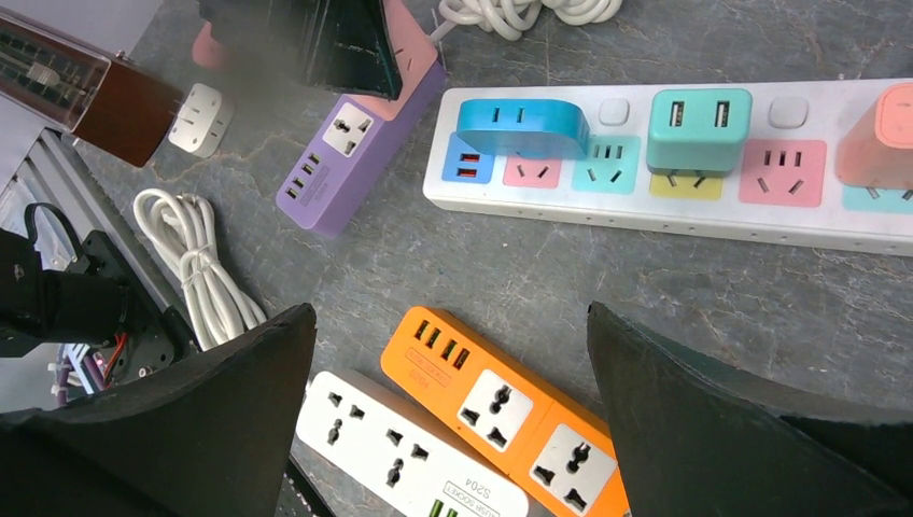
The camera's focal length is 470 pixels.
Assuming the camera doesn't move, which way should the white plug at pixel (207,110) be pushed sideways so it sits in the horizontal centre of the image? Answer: right
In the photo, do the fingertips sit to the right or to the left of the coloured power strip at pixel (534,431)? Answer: left
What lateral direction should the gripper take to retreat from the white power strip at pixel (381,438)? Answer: right
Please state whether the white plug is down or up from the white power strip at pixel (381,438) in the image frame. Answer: up
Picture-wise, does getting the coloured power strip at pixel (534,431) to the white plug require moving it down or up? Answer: up
